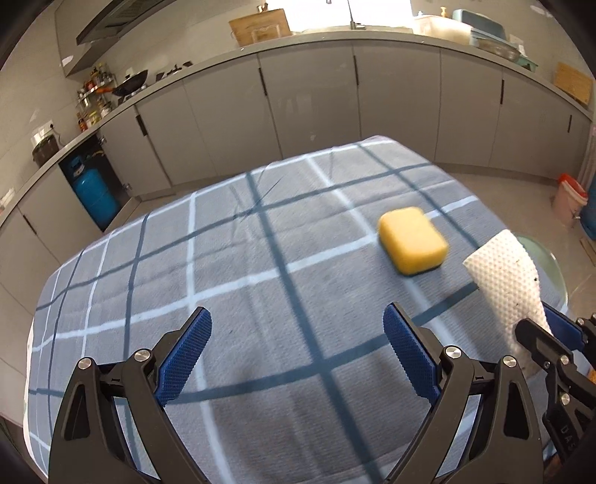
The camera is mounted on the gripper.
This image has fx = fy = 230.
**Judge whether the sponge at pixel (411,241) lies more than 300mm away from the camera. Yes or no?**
No.

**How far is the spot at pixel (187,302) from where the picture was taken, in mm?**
222mm.

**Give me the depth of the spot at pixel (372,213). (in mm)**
265mm.

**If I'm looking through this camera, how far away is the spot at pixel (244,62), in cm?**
79.3cm.

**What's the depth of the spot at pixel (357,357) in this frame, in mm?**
161mm.

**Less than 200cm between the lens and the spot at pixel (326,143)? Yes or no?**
Yes.

